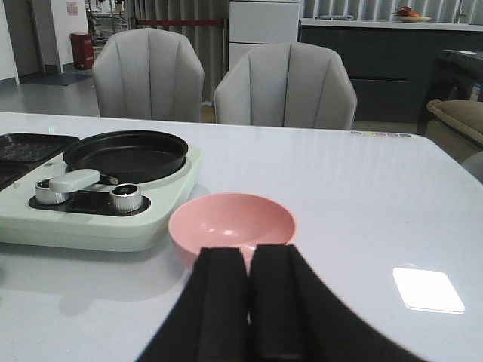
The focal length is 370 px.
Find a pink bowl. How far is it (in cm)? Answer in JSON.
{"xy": [229, 219], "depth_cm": 43.9}
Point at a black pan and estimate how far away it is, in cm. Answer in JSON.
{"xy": [124, 156], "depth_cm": 55.4}
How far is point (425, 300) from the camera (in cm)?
37.5
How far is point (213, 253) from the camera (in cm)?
10.5
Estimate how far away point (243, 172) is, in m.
0.650
